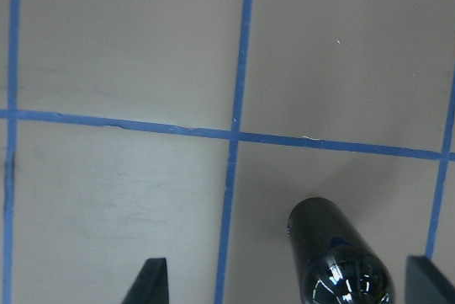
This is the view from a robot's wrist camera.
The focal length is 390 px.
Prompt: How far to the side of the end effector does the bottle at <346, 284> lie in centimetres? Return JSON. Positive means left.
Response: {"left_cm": -5.6}

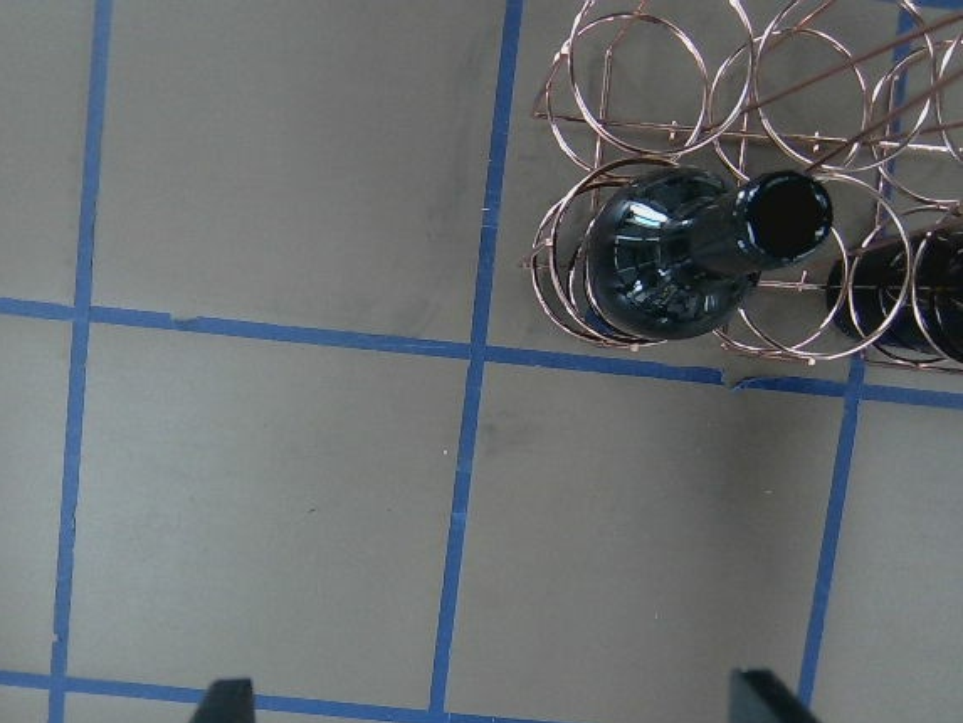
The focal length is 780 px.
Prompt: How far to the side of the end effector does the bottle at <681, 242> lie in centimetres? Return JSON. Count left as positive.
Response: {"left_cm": -7.8}

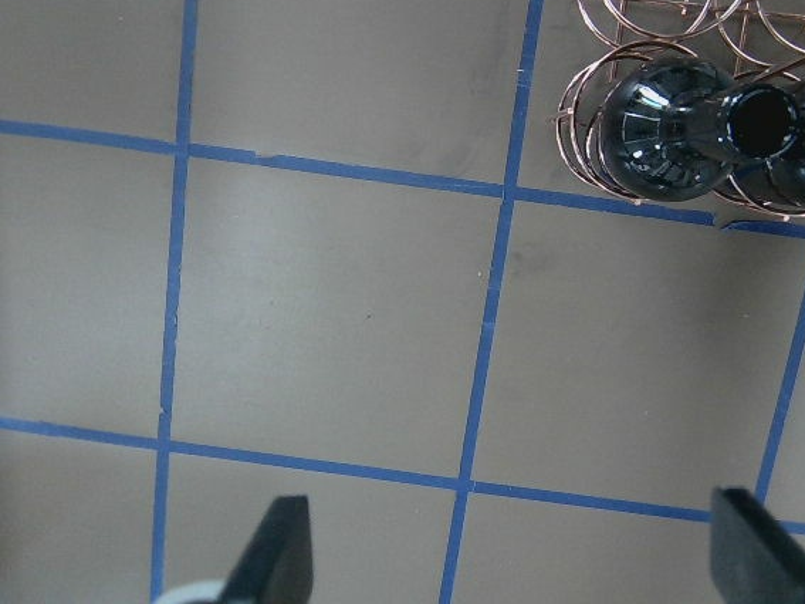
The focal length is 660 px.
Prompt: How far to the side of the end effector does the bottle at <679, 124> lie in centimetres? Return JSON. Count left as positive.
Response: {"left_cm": -8.4}

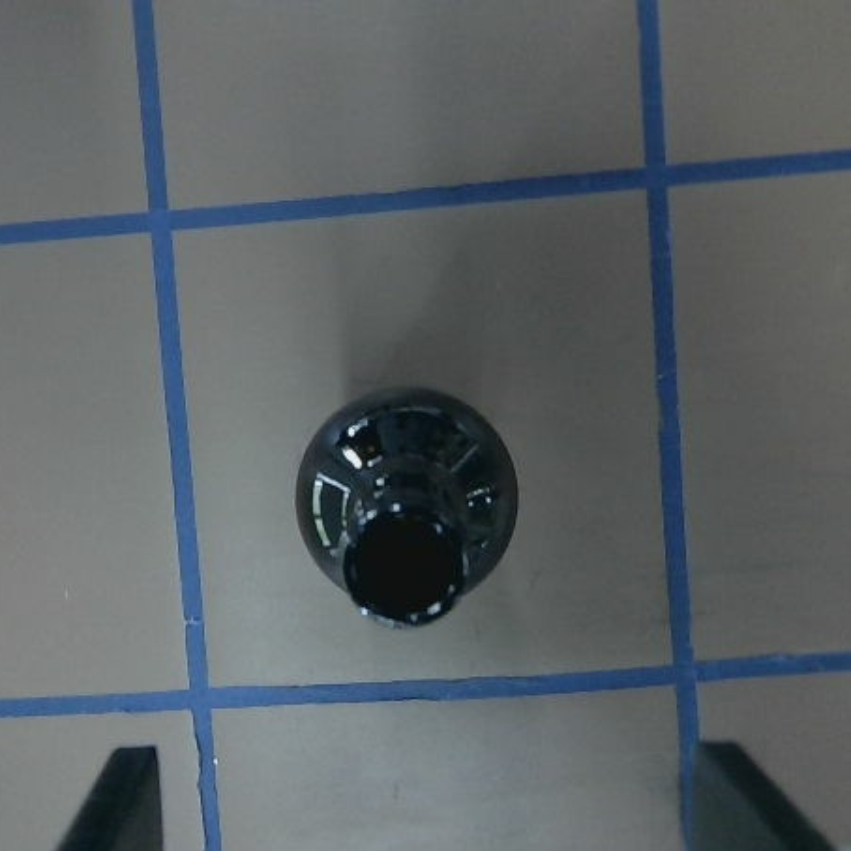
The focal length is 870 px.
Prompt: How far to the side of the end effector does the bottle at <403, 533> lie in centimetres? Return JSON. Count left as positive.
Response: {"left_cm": 0.2}

